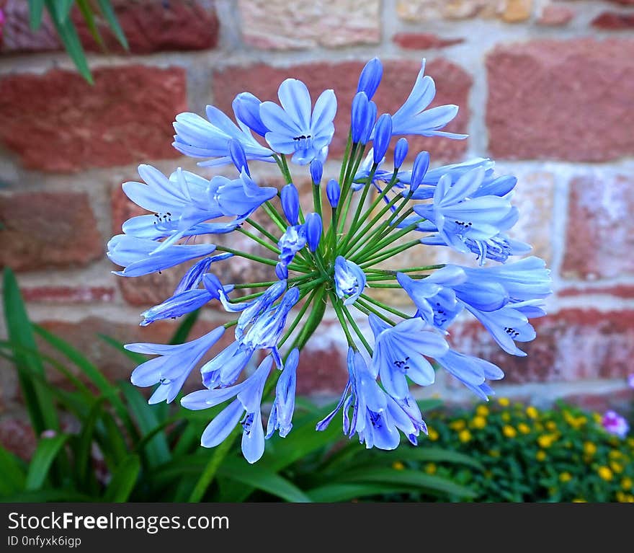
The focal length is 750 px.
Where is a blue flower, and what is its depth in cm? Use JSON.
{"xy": [374, 409], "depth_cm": 27.4}
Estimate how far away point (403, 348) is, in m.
0.279
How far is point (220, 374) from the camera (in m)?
0.277
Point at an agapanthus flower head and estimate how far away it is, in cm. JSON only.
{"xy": [327, 264], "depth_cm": 29.7}
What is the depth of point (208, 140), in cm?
29.2
